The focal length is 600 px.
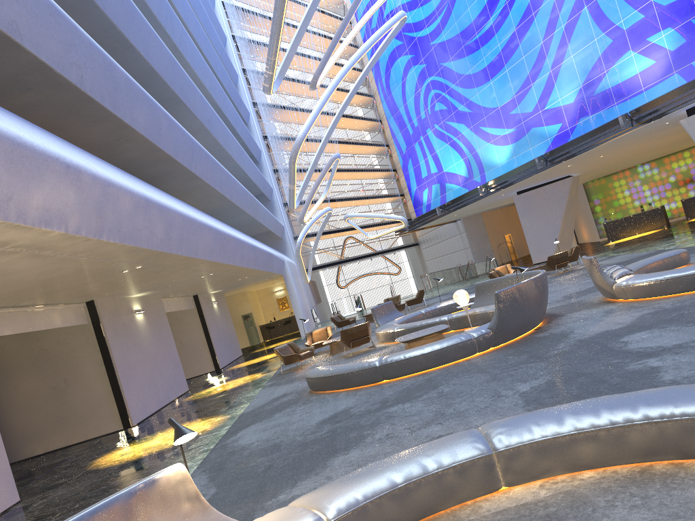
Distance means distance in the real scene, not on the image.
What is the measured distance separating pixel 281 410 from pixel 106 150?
8058mm

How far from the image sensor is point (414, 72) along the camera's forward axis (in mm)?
36171

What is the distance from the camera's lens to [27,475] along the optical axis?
12.7 m

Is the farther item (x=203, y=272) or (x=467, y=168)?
(x=467, y=168)

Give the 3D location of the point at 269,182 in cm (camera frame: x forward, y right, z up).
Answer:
(3894, -503, 640)

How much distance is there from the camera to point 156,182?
743 inches

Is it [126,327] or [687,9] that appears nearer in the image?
[126,327]

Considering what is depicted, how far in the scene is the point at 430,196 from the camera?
38692 mm

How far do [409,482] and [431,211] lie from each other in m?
32.0

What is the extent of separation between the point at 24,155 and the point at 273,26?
38.2ft

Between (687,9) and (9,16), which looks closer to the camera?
(9,16)

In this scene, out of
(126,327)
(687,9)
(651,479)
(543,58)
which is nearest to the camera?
(651,479)

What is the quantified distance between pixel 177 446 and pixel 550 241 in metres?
26.2

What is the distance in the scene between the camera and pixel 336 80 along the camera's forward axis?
954 inches

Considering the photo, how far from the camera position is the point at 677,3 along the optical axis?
1939 centimetres

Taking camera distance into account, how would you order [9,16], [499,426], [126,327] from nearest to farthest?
1. [499,426]
2. [9,16]
3. [126,327]

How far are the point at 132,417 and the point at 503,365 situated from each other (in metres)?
10.5

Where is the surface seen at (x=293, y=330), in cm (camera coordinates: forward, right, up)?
(3881, -348, -321)

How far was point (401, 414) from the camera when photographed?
8.00 metres

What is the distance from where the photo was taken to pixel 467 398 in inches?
307

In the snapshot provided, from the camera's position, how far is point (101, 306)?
15.7 m

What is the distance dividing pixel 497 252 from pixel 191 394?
32.3m

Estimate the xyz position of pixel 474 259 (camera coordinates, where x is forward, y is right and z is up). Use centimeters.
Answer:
(4595, 972, 165)
